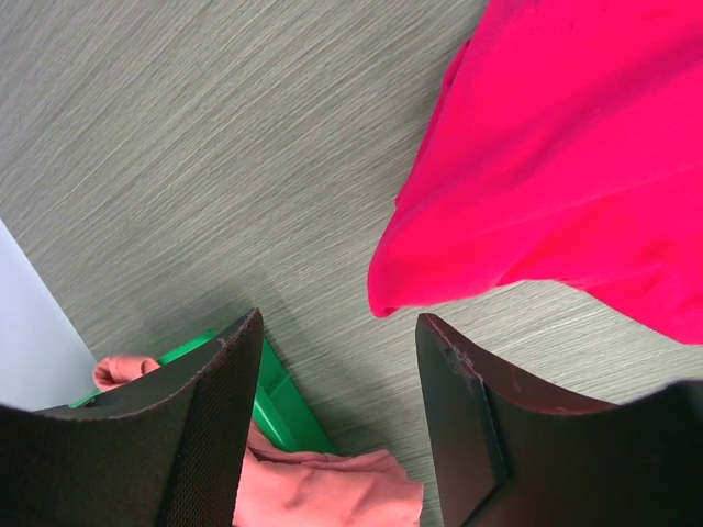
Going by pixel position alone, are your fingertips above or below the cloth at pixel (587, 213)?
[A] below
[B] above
A
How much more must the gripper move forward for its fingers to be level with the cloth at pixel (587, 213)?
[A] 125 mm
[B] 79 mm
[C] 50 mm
B
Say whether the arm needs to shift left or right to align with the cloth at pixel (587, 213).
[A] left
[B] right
B
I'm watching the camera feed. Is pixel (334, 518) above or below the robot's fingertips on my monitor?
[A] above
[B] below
B
